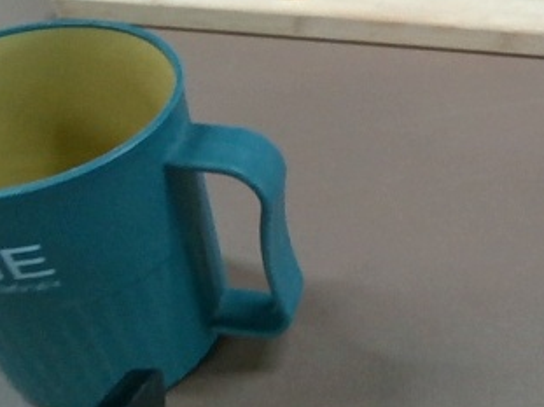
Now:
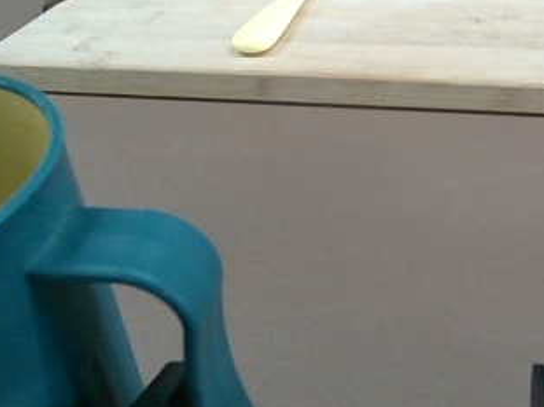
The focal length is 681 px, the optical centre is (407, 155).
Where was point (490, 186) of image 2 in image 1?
[487, 115]
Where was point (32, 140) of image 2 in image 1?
[155, 73]
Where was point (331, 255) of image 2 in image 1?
[356, 167]
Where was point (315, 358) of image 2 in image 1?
[345, 242]
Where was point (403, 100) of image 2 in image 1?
[417, 40]
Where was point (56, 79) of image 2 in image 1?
[121, 13]
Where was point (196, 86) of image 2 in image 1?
[241, 23]
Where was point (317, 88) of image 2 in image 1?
[344, 27]
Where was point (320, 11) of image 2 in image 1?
out of view
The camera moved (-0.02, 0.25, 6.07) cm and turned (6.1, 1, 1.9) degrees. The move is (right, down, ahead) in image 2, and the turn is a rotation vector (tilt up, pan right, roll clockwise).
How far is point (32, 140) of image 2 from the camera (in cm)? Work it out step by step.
Same point in image 1: (155, 73)
Lens distortion: small
Without the rotation = (155, 73) rotated by (-6.1, -1, -1.9) degrees = (142, 154)
Shift in x = 142 − 32 = 110 px
Pixels from centre = 142 − 407 = -265 px
Depth = (focal length × move right − pixels from centre × move ahead) ÷ shift = (681 × (-0.02) − (-265) × 6.07) ÷ 110 = (-13.62 − (-1608.55)) ÷ 110 = 1594.93 ÷ 110 = 14.5 cm
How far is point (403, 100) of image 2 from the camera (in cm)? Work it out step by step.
Same point in image 1: (417, 40)
Lens distortion: small
Without the rotation = (417, 40) rotated by (-6.1, -1, -1.9) degrees = (402, 113)
Shift in y = 113 − 100 = 13 px
Pixels from centre = 113 − 155 = -42 px
Depth = (focal length × move down − pixels from centre × move ahead) ÷ shift = (681 × 0.25 − (-42) × 6.07) ÷ 13 = (170.25 − (-254.94)) ÷ 13 = 425.19 ÷ 13 = 32.7 cm
